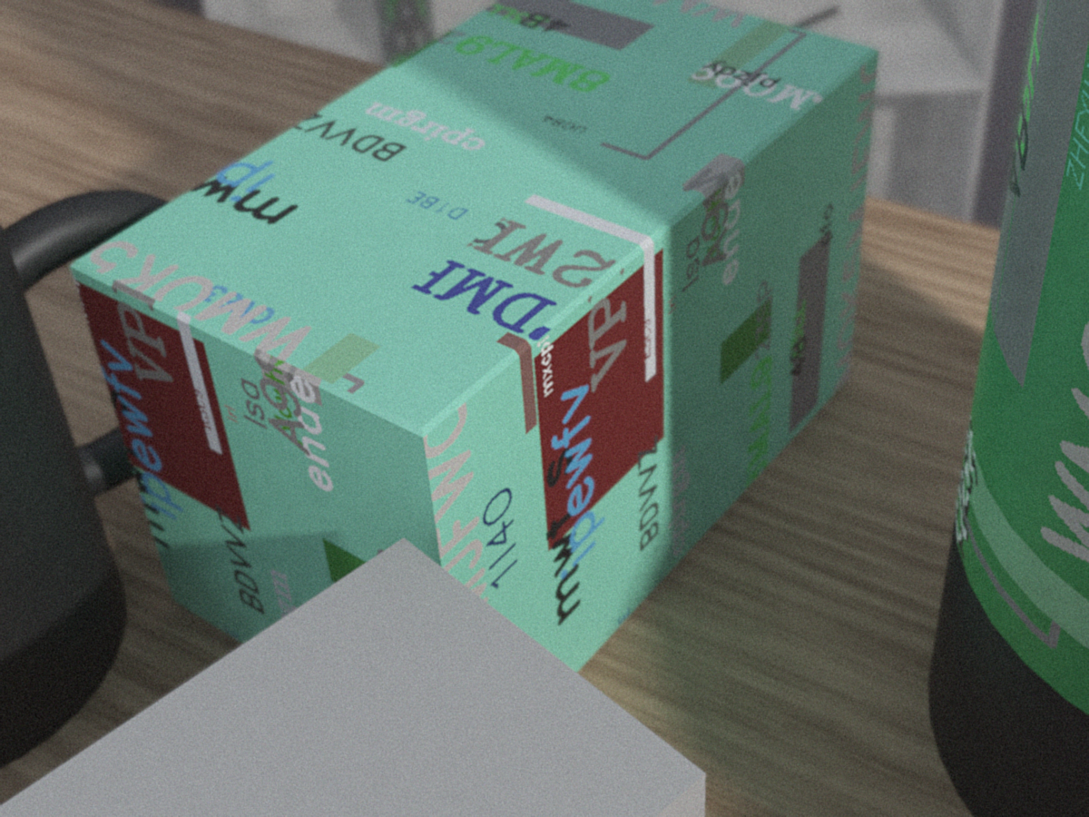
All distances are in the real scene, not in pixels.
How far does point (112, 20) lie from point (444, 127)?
250 mm

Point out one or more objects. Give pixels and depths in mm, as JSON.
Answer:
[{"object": "box", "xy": [496, 313], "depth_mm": 215}]

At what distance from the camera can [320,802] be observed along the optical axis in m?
0.175

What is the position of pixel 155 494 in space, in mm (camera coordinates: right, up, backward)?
(-65, -14, -257)

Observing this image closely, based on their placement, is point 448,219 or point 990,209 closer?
point 448,219

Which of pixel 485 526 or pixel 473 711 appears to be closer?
pixel 473 711

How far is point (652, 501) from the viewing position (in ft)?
0.853

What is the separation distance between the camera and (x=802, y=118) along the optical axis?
25.3cm

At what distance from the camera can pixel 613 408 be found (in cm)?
23.6

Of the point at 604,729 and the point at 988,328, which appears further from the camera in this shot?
the point at 988,328

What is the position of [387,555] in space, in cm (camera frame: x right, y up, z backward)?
(-2.1, -1.9, -20.4)

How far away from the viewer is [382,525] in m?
0.216

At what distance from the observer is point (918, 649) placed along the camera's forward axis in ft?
0.857

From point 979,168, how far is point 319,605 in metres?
1.721

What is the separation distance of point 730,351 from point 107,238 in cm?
10.6

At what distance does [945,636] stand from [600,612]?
0.057m

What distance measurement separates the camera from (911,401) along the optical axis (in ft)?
1.018

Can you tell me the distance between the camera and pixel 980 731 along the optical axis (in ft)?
0.738
